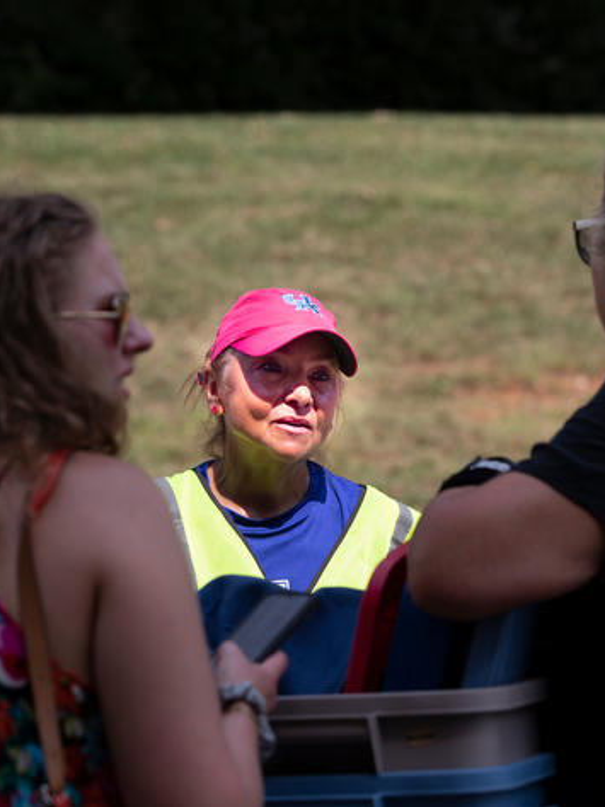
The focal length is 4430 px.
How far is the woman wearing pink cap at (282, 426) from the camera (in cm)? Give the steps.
Edge pixels: (288, 289), (288, 588)
True span ≈ 31.7 cm
Apparent span = 588 - 289 = 299 px
Distance from the camera = focal length × true span / apparent span = 4430 × 31.7 / 299 = 469.7 cm
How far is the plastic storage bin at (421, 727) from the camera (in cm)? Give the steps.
Edge pixels: (277, 741), (537, 725)
True span ≈ 22.9 cm
Apparent span = √((537 - 277)² + (741 - 725)²) = 260 px
Distance from the camera = focal length × true span / apparent span = 4430 × 22.9 / 260 = 390.2 cm
